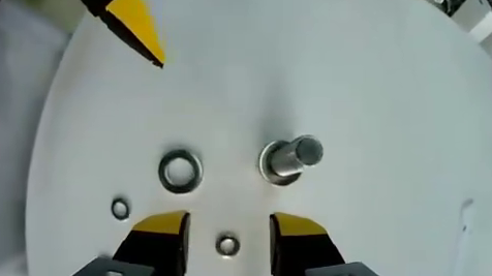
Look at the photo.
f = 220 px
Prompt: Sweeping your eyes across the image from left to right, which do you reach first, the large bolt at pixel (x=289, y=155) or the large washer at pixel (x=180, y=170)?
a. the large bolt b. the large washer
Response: b.

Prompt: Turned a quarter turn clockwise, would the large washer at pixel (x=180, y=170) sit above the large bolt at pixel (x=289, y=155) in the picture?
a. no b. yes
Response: b.

